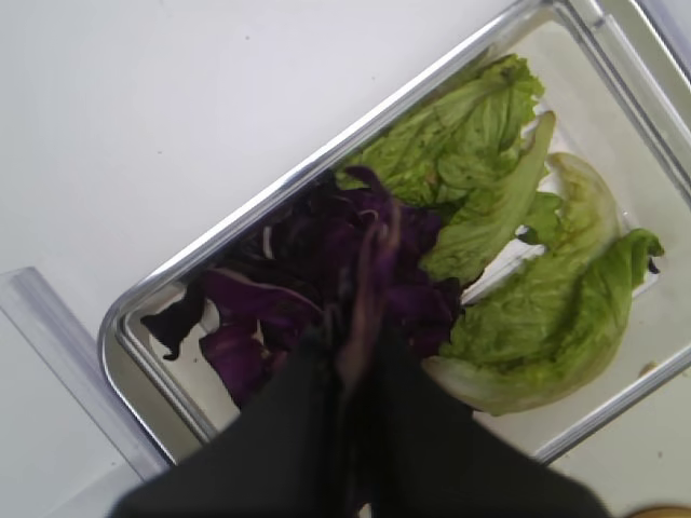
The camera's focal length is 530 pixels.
The surface at (598, 84) lies at roughly 8.6 in from the camera.
The distance of the surface at (621, 323) from the surface at (574, 53) is about 4.3 in.
Along the camera's viewing axis, the surface at (416, 124) is 7.9 in out.
